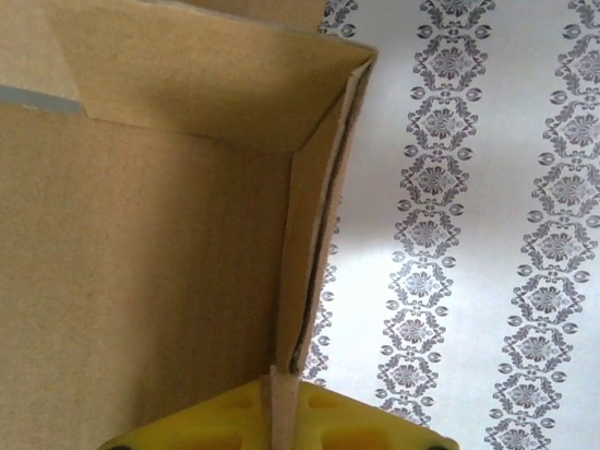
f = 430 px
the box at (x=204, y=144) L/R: left
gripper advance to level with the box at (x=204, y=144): 3.0 cm
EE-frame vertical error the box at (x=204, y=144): 4.9 cm up
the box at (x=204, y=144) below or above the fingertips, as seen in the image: above
